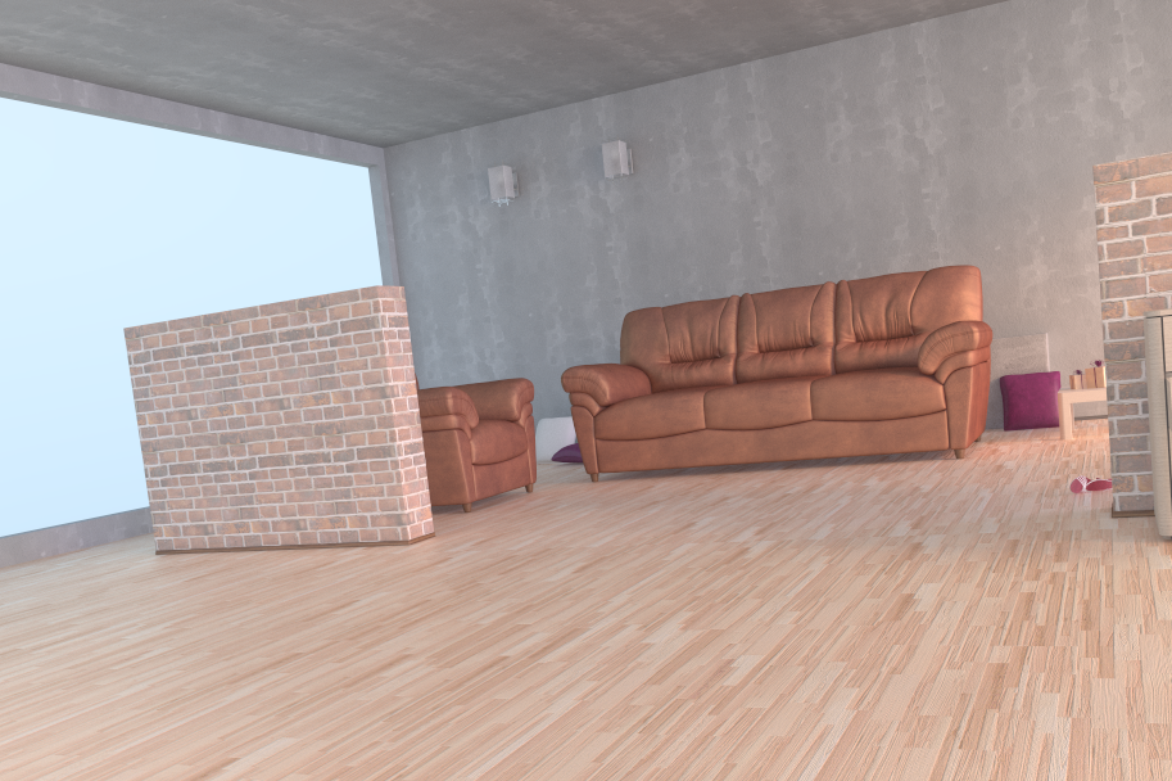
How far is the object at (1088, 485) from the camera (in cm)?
400.9
